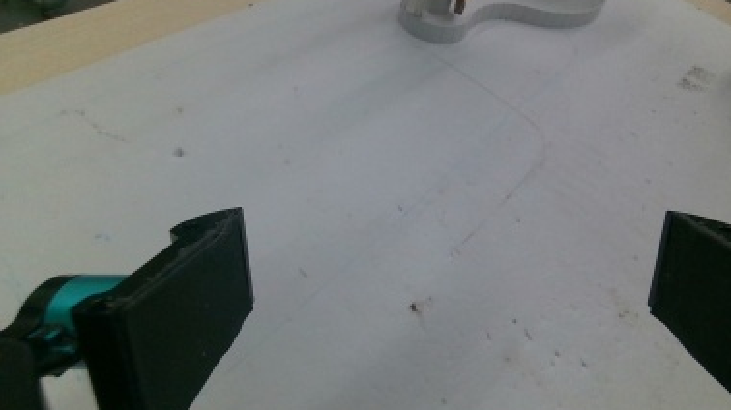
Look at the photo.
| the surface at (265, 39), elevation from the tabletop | 0.0 centimeters. |
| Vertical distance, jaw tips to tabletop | 10.2 centimeters. |
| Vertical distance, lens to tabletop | 19.6 centimeters. |
